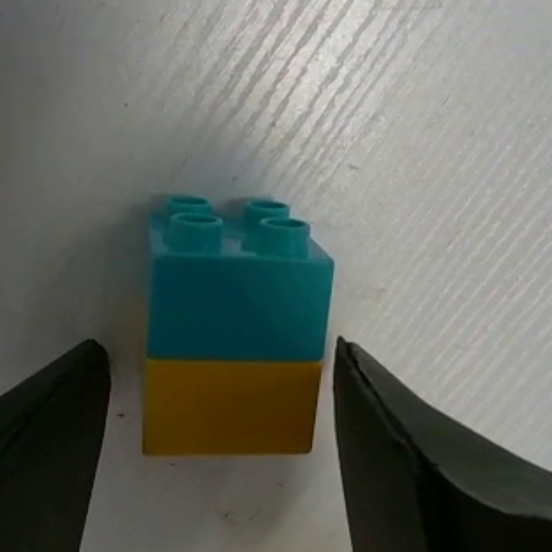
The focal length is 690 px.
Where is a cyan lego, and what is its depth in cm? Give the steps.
Position in the image: (233, 286)
Edges: (150, 277), (330, 282)
Apparent span = √((330 - 150)² + (282 - 277)²) = 180 px
True span ≈ 3.1 cm
Depth = focal length · true span / apparent span = 690 · 3.1 / 180 = 11.9 cm
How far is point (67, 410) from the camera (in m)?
0.115
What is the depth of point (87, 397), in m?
0.129
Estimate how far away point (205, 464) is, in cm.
16.4
